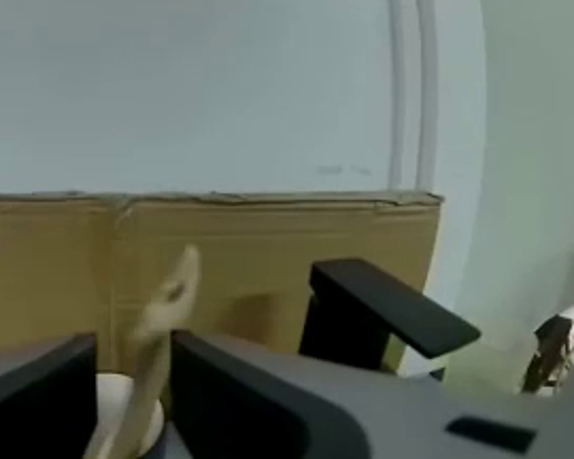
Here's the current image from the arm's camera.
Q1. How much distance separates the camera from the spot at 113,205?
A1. 8.7 inches.

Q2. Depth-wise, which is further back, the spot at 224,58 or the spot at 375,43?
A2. That's the spot at 375,43.

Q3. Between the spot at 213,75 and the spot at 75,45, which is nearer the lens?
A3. The spot at 75,45 is nearer.

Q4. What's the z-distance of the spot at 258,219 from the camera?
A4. Depth: 10.7 inches.

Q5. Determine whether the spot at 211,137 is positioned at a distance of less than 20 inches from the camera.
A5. yes

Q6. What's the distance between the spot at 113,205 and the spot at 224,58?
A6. The distance is about 6.2 inches.

